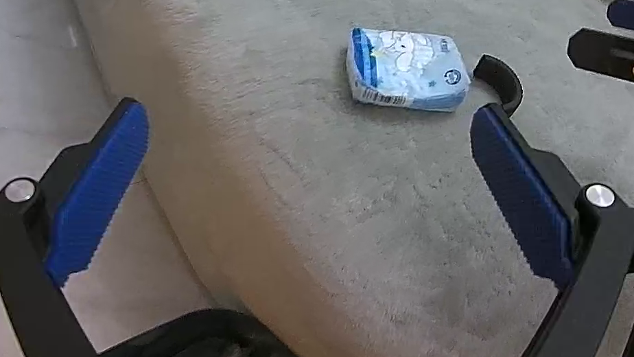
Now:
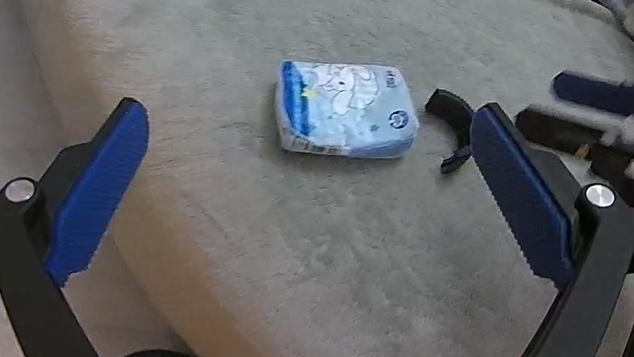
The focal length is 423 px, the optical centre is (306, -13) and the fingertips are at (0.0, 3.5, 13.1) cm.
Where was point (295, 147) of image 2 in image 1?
[365, 98]
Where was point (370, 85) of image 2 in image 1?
[427, 49]
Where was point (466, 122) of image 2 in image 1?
[510, 84]
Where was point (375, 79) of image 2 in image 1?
[431, 45]
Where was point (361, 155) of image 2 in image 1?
[420, 107]
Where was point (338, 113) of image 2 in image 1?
[401, 71]
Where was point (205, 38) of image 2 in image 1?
[281, 9]
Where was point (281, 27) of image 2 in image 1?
[349, 2]
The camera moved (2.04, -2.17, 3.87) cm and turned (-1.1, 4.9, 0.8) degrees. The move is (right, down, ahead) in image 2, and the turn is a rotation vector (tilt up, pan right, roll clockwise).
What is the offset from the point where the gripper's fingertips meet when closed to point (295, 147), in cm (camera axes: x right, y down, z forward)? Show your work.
Match in image 1: (365, 98)
Lens distortion: too large to triangulate
Estimated depth ≈ 20.4 cm
Right of the camera ≈ -0.6 cm
Down from the camera ≈ 8.2 cm
Offset = (right, down, depth) − fingertips = (-0.6, 8.2, 20.4) − (0.0, 3.5, 13.1) = (-0.6, 4.7, 7.3) cm
If I closed now, would that point be between the fingertips? no
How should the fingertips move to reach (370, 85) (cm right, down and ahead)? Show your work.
Match in image 1: (427, 49)
Lens distortion: small
Without the rotation = (427, 49) rotated by (1.1, -4.9, -0.8) degrees = (389, 38)
Shift in y = 38 − 85 = -47 px
Pixels from centre = 38 − (-13) = 51 px
Depth = (focal length × move down − pixels from centre × move ahead) / shift = (423 × (-2.17) − 51 × 3.87) / (-47) = (-917.91 − 197.37) / (-47) = -1115.28 / (-47) = 23.7 cm
Right of the camera ≈ 3.7 cm
Down from the camera ≈ 5.7 cm
Offset = (right, down, depth) − fingertips = (3.7, 5.7, 23.7) − (0.0, 3.5, 13.1) = (3.7, 2.2, 10.6) cm
If I closed now, would that point be between the fingertips? no
